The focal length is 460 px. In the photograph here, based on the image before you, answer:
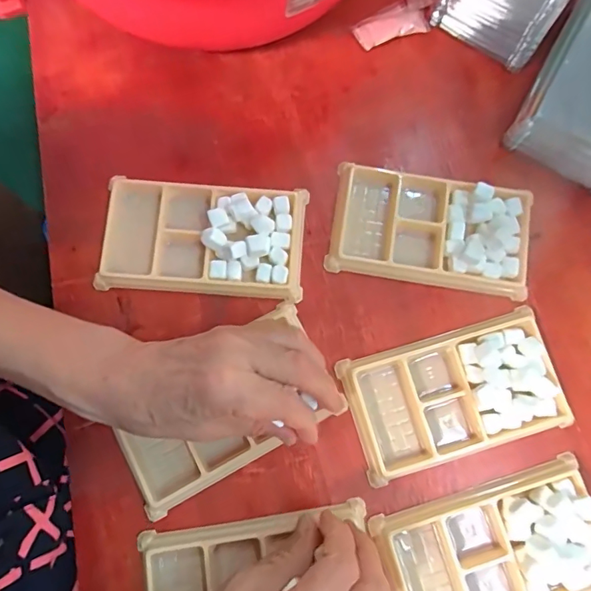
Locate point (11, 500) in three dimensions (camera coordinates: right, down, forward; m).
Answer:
(-0.137, 0.099, 0.221)

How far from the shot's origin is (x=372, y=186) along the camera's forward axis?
326 millimetres

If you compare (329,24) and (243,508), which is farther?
(329,24)

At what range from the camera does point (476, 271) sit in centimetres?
30.6

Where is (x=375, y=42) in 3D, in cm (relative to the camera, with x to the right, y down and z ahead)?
(5.9, -18.7, 34.0)

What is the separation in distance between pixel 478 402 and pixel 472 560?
9.4 centimetres

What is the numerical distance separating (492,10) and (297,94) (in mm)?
148

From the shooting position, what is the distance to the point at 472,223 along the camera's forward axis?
1.046 ft

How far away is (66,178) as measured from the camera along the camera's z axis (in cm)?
32.7

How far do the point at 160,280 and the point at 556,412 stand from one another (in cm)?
27.0

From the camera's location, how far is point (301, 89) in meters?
0.339

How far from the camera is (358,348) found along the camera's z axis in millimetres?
308

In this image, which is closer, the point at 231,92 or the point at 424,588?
the point at 424,588

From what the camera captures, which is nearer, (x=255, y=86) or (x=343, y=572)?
(x=343, y=572)

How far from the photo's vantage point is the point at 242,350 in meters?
0.242

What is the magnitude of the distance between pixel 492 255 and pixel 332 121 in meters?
0.149

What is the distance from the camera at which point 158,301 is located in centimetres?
31.4

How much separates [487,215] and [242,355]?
0.191 metres

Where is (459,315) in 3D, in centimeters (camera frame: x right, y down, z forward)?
(11.2, 1.4, 31.2)

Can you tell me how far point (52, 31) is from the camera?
33.8 centimetres

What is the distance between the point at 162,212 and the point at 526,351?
0.260 meters

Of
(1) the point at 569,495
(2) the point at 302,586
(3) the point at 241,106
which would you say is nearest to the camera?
(2) the point at 302,586

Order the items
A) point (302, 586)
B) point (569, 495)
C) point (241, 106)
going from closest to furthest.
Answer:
point (302, 586)
point (569, 495)
point (241, 106)
